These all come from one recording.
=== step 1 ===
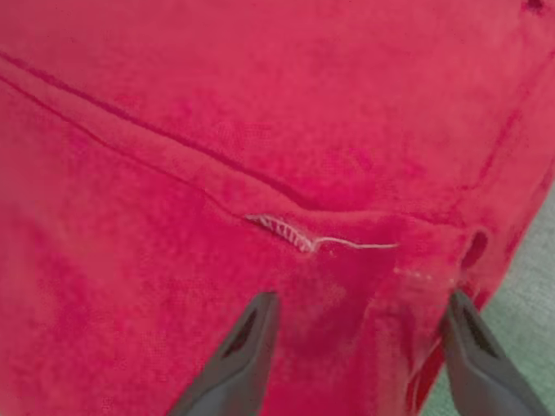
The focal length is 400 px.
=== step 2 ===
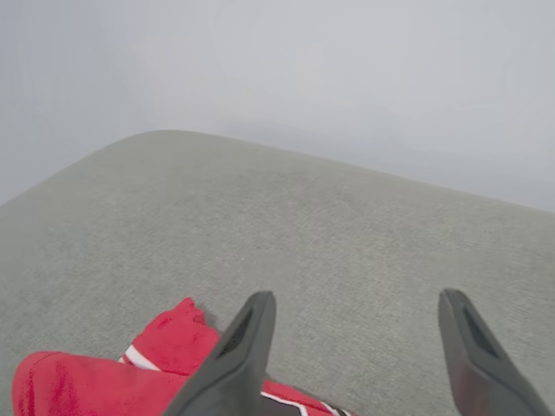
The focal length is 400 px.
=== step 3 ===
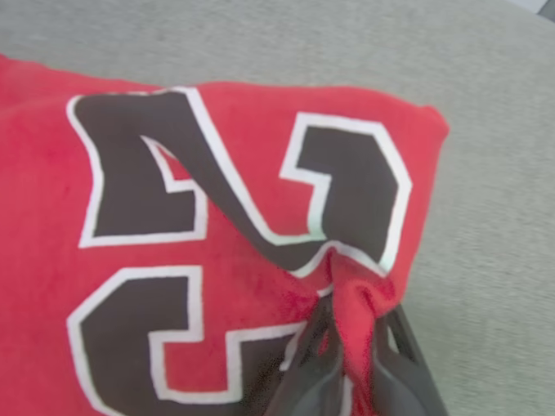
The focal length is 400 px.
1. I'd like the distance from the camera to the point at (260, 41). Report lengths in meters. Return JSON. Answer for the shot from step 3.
{"answer_m": 0.216}
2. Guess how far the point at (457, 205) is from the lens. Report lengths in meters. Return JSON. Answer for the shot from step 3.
{"answer_m": 0.195}
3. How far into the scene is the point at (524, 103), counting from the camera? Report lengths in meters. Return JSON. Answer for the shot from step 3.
{"answer_m": 0.232}
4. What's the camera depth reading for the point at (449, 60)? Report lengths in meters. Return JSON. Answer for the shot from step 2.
{"answer_m": 0.425}
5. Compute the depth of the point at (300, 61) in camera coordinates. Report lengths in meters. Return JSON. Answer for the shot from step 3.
{"answer_m": 0.214}
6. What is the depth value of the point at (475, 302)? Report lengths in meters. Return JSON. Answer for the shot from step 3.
{"answer_m": 0.177}
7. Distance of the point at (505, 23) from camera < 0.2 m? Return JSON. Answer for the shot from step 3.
{"answer": false}
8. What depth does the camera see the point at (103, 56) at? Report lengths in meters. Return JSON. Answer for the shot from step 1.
{"answer_m": 0.165}
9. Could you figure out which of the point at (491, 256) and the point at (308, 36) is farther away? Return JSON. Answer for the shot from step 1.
{"answer": "point at (308, 36)"}
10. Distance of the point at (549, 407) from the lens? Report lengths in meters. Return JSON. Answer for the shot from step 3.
{"answer_m": 0.162}
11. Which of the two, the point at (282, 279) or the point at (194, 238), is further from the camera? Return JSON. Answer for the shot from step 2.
{"answer": "point at (194, 238)"}
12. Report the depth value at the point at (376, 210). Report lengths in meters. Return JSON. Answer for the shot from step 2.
{"answer_m": 0.362}
